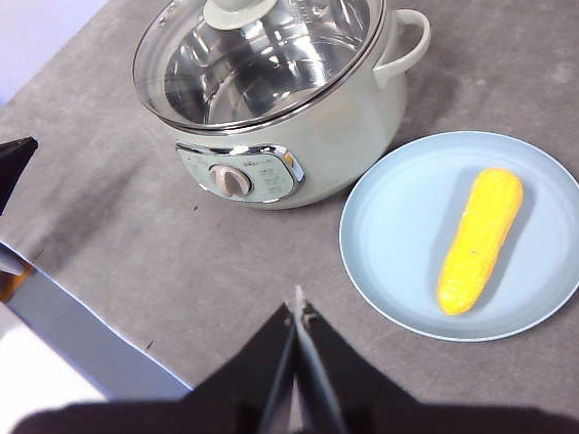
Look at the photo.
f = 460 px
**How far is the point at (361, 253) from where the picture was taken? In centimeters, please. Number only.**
41.7

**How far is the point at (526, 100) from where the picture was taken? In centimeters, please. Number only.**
45.1

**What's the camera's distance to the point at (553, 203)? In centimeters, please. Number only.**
38.3

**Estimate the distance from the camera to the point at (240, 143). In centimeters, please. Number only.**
37.6

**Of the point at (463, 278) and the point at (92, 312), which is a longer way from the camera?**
point at (92, 312)

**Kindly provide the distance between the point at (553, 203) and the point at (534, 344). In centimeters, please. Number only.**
12.1

